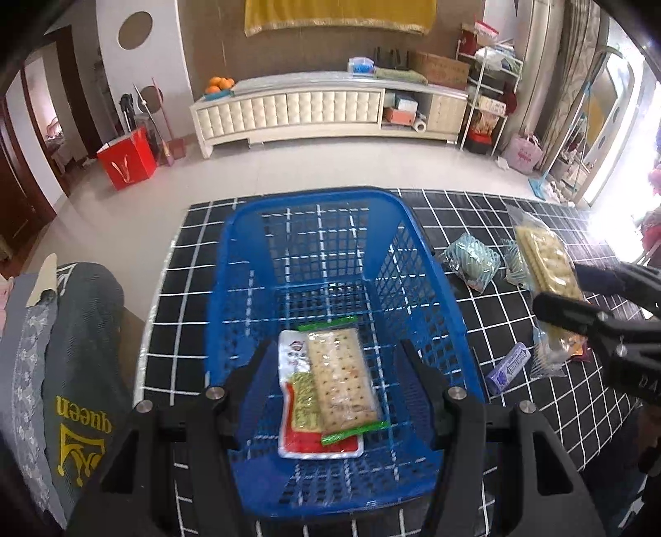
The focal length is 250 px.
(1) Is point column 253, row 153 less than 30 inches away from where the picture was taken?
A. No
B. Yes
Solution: A
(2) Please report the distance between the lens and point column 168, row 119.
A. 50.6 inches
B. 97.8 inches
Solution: A
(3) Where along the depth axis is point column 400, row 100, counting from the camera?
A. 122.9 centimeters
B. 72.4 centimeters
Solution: A
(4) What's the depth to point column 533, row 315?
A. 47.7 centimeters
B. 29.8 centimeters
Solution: B
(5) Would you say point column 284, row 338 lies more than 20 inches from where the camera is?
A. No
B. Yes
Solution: A
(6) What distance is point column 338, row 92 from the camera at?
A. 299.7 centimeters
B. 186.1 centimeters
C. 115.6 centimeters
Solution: C
